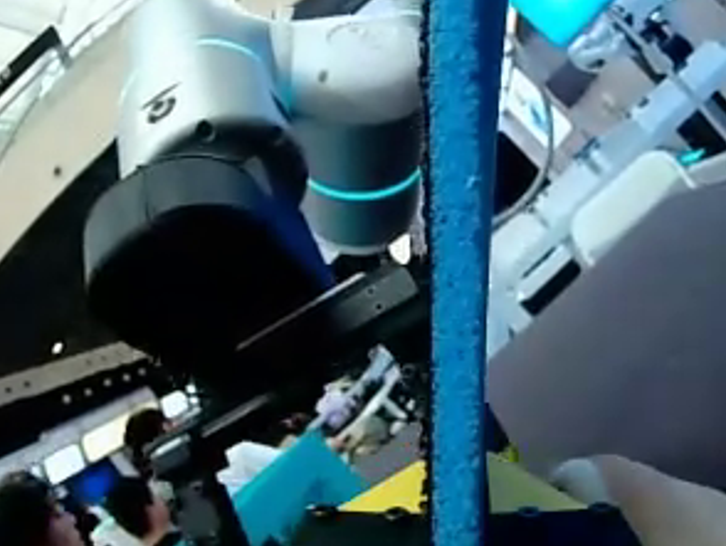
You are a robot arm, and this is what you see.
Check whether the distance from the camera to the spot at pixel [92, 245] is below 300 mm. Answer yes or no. Yes.
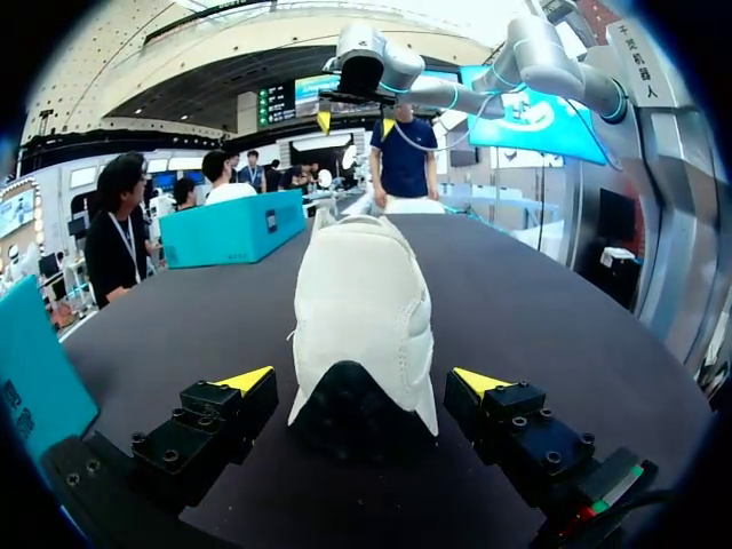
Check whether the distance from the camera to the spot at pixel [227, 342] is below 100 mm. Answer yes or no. No.
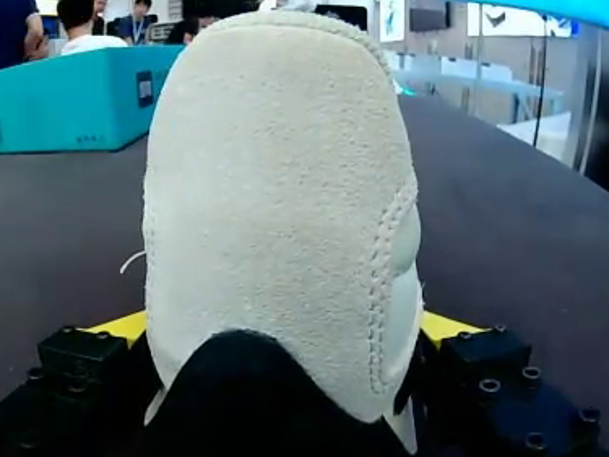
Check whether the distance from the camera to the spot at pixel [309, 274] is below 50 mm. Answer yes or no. No.
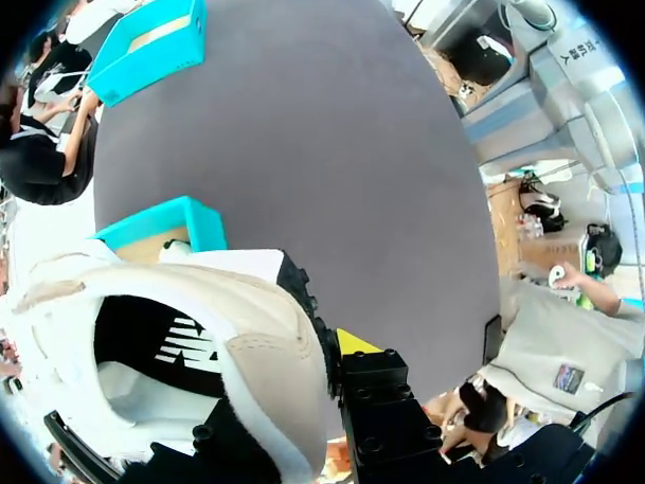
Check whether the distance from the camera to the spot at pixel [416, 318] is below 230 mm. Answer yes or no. No.
